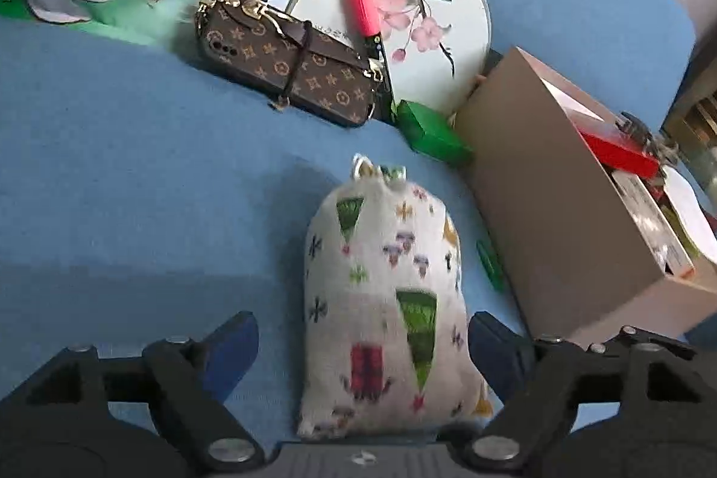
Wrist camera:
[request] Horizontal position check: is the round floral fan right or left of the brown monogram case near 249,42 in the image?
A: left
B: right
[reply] B
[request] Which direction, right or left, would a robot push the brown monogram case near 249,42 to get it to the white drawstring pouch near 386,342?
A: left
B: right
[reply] B
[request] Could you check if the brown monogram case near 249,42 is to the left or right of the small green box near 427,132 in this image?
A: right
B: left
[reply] B
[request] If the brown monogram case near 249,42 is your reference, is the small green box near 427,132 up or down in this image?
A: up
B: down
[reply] B
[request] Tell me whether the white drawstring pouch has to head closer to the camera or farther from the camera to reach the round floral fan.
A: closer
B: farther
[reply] B
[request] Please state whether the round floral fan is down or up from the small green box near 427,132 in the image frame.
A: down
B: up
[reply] B
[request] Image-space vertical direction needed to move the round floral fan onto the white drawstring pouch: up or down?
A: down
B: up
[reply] A
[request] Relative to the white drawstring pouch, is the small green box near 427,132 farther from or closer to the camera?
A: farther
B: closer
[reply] A
